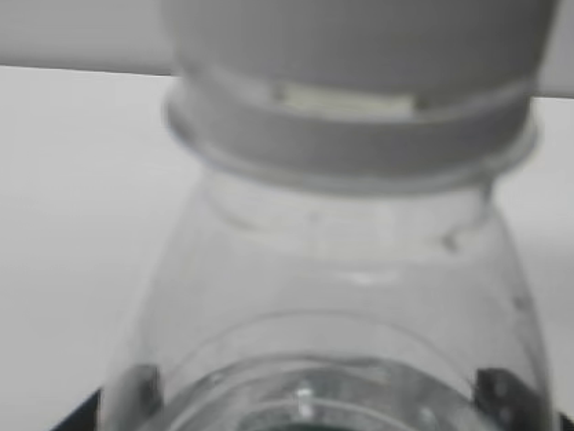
Operator: How much larger is the depth of point (30, 112) than that of point (522, 236)? Answer in a sentence.
Robot: Point (30, 112) sits deeper in the scene than point (522, 236), by 16.2 centimetres.
Operator: Which has the larger distance to the camera, point (61, 401) or point (62, 91)? Answer in a sentence.
Robot: From the camera's viewpoint, the farther of point (61, 401) and point (62, 91) is point (62, 91).
Operator: What distance is point (76, 152) from the camera at? Answer in a sentence.
Robot: By my estimate, point (76, 152) is 42.5 centimetres from the camera.
Operator: Estimate the camera's range to point (315, 130). Answer in a sentence.
Robot: From where the picture was taken, point (315, 130) is about 44.3 centimetres away.
Operator: Where along the depth axis is point (551, 55), counting from the camera? Answer in a sentence.
Robot: Point (551, 55) has a depth from the camera of 47.5 centimetres.
